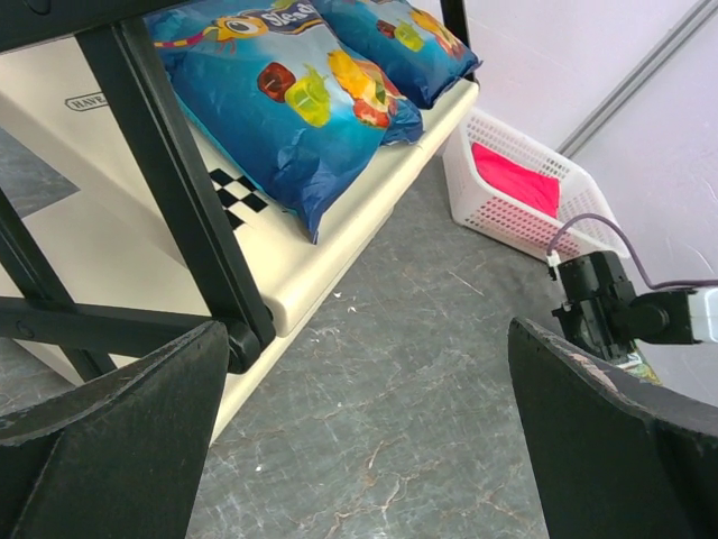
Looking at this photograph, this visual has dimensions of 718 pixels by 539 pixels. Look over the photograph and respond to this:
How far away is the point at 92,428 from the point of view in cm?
7.7

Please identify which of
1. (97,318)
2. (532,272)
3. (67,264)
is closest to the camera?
(97,318)

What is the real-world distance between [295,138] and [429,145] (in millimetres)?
181

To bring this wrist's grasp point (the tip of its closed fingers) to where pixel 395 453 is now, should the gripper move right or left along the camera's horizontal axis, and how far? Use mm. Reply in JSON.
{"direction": "right", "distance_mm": 35}

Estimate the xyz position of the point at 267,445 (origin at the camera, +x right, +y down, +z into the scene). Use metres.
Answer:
(-0.081, 0.155, 0.429)

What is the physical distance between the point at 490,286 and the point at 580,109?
1.617ft

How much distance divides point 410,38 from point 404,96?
0.092 m

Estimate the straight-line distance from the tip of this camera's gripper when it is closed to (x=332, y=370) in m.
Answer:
0.375

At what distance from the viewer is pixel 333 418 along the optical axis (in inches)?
18.78

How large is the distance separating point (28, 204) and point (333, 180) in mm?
347

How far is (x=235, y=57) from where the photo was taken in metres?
0.282

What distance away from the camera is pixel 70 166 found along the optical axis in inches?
9.70

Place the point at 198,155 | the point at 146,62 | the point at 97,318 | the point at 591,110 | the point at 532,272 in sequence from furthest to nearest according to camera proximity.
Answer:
the point at 591,110
the point at 532,272
the point at 97,318
the point at 198,155
the point at 146,62

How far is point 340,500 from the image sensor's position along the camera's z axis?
42.9cm

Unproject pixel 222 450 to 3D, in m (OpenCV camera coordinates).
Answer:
(-0.114, 0.152, 0.409)

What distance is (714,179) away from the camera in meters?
0.807

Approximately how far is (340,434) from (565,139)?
861mm

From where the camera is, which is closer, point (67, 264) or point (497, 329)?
point (67, 264)

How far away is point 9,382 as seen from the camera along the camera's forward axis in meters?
0.368

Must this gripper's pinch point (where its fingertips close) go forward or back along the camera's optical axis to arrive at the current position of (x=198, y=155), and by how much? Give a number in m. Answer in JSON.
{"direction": "forward", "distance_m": 0.042}

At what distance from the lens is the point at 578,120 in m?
1.004

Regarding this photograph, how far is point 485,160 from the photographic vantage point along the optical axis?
0.902 metres

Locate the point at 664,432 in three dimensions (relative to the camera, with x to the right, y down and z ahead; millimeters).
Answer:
(45, 24, 70)

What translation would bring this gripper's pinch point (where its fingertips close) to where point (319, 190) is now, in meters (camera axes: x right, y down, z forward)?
(-0.025, -0.064, 0.126)

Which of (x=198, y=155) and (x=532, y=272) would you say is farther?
(x=532, y=272)

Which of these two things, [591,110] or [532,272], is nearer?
[532,272]

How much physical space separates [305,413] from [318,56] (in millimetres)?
315
